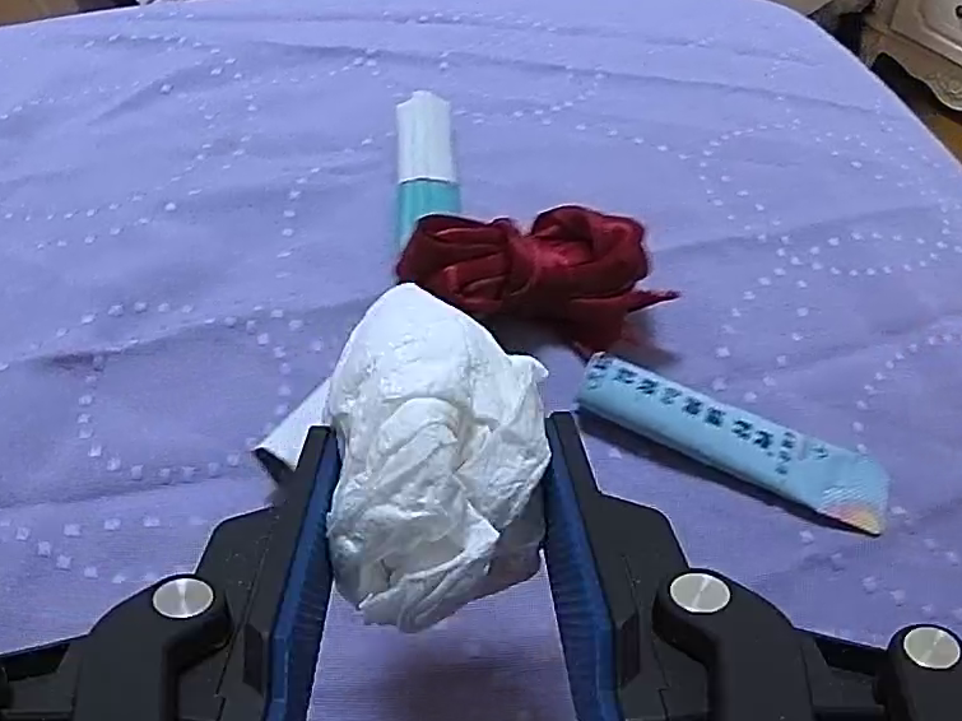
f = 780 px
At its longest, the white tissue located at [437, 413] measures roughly 4.7 centimeters.
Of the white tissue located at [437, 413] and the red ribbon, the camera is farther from the red ribbon.
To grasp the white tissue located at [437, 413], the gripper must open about 2.8 centimeters.
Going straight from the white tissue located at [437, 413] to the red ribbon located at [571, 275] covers 11.0 centimeters.
